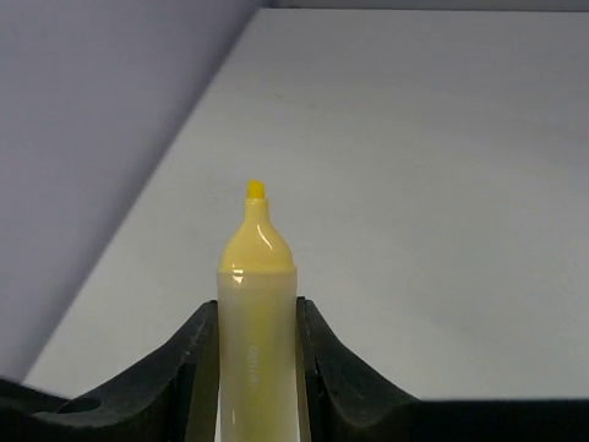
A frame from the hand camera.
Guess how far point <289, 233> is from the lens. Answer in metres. 0.460 m
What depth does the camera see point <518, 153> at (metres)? 0.389 m
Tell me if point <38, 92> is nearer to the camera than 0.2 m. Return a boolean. false
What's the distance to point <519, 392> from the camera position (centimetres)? 31.0 cm
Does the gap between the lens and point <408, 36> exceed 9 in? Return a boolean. true
